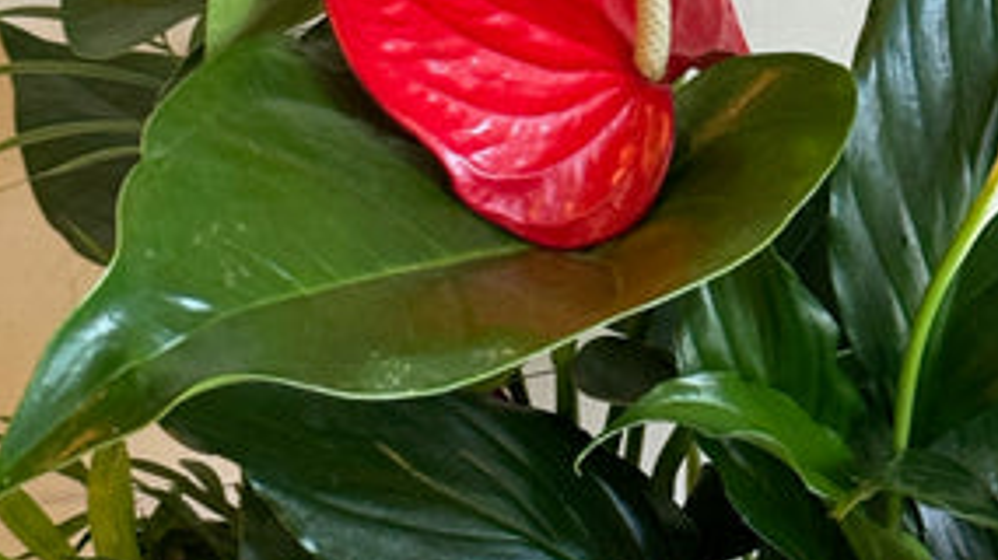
Query: Width across the green stalk near (936, 309), please. Reply in plain English.
Result: Approximately 5 millimeters.
Query: At what distance from the camera does the green stalk near (936, 309) appear? Reply in plain English.
Result: Estimated at 840 millimeters.
